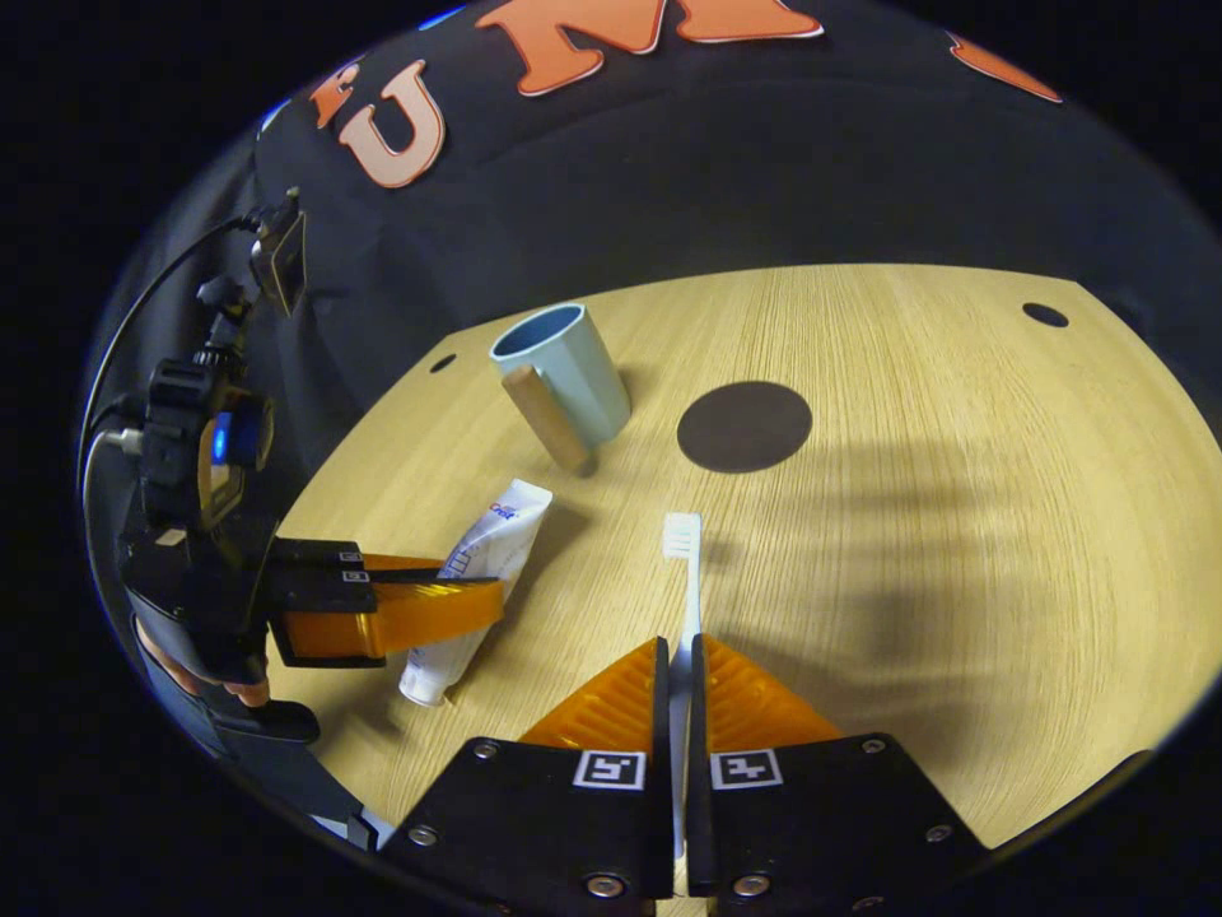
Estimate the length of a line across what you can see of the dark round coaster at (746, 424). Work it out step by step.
Physical size ≈ 9.1 cm
Edge pixels: (677, 432), (811, 422)
Size in the image = √((811 - 677)² + (432 - 422)²) = 134 px
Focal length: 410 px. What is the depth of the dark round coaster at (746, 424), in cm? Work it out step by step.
Depth = focal length · physical size / size in the image = 410 · 9.1 / 134 = 27.8 cm
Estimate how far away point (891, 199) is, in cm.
28.9
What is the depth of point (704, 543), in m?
0.216
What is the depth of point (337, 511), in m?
0.388
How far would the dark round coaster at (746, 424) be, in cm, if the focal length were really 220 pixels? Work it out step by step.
Depth = focal length · physical size / size in the image = 220 · 9.1 / 134 = 14.9 cm
